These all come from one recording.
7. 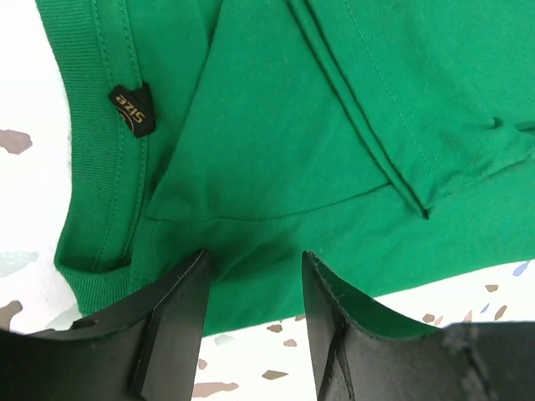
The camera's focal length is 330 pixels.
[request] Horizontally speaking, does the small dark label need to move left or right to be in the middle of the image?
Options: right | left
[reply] right
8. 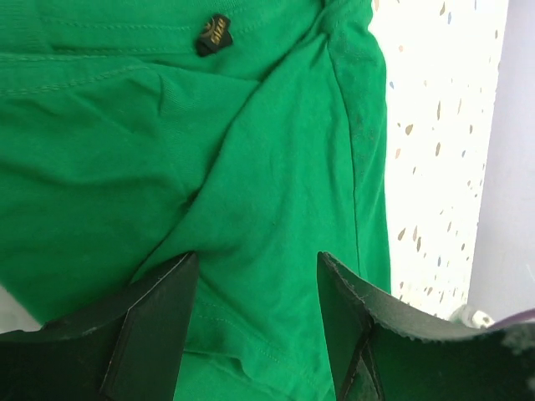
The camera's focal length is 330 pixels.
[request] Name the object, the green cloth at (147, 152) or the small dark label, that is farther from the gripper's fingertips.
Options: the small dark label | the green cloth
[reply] the small dark label
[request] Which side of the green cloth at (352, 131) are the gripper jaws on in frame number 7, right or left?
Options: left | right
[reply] left
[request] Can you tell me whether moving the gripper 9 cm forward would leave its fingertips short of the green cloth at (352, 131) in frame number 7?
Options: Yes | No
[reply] No
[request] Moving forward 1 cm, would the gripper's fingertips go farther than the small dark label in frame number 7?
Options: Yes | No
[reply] No
